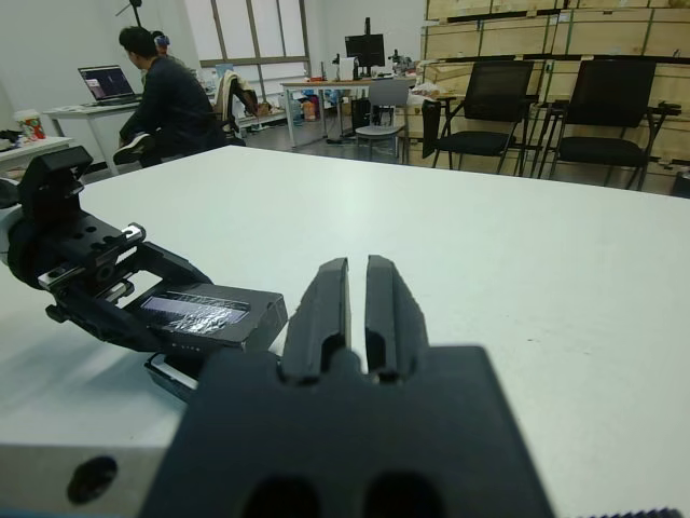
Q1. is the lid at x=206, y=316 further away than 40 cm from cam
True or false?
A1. False

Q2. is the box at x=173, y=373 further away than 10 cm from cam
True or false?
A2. True

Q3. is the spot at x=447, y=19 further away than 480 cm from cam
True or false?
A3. False

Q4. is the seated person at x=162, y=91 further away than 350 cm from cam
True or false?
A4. False

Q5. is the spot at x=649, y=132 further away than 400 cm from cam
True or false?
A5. False

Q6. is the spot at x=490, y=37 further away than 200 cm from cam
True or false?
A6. True

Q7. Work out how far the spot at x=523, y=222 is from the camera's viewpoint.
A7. 42 cm from the camera.

